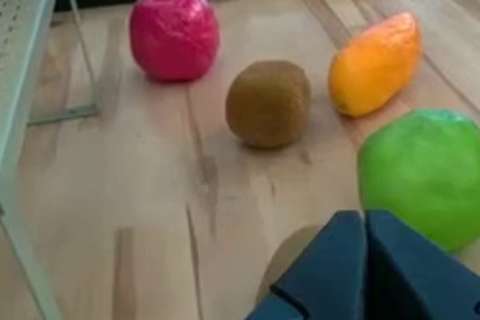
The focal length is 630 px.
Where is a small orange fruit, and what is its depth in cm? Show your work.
Position in the image: (376, 60)
Endpoints: (358, 34), (394, 94)
Apparent span = √((394 - 358)² + (94 - 34)²) = 70 px
Physical span ≈ 5.3 cm
Distance = focal length · physical span / apparent span = 630 · 5.3 / 70 = 47.7 cm
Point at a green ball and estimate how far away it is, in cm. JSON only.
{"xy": [426, 170], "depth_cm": 30.9}
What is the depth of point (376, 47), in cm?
47.3
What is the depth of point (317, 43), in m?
0.601
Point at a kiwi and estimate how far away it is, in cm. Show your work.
Position in the image: (268, 91)
Endpoints: (267, 60), (267, 147)
Apparent span = 147 - 60 = 87 px
Physical span ≈ 6.0 cm
Distance = focal length · physical span / apparent span = 630 · 6.0 / 87 = 43.4 cm
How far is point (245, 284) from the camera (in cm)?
33.5
